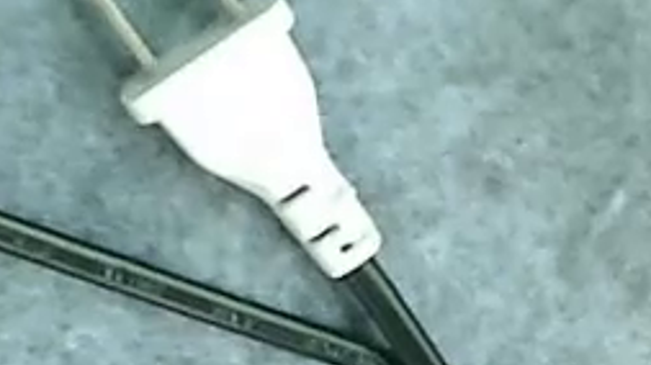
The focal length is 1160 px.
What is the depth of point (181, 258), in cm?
16.2
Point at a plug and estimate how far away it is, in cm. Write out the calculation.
Pixel: (235, 96)
Edge pixels: (195, 161), (291, 41)
Apparent span = sqrt((291 - 195)^2 + (161 - 41)^2) = 154 px
Actual span: about 2.0 cm
Depth = focal length * actual span / apparent span = 1160 * 2.0 / 154 = 15.1 cm
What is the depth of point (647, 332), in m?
0.184
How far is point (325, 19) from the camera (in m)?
0.157
